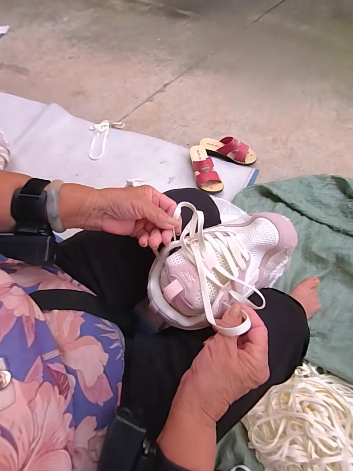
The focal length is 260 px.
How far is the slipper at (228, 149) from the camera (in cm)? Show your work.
Edge pixels: (200, 140), (256, 159)
Actual span parallel to the image plane ≈ 23.7 cm
Span in pixels = √((256 - 200)² + (159 - 140)²) = 59 px
Distance from the camera = focal length · actual span / span in pixels = 260 · 23.7 / 59 = 104.4 cm
